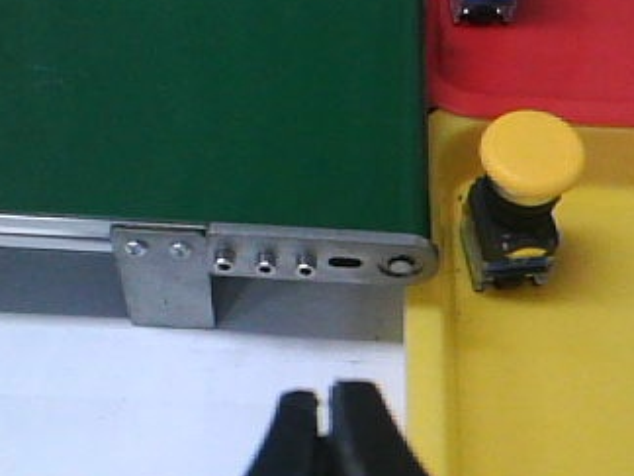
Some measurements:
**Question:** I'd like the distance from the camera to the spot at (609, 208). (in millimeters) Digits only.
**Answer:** 420

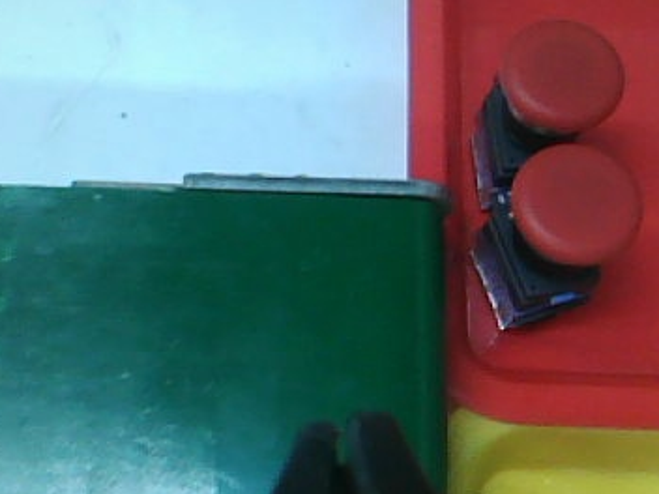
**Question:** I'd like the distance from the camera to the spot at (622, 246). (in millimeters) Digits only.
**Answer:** 264

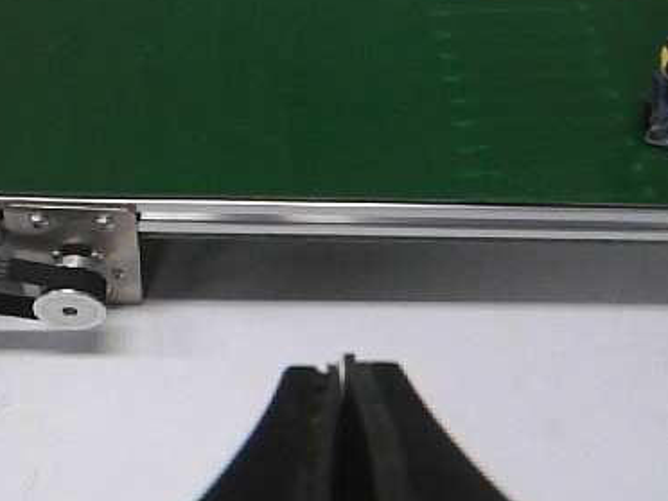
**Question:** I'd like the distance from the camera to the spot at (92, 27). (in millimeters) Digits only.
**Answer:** 393

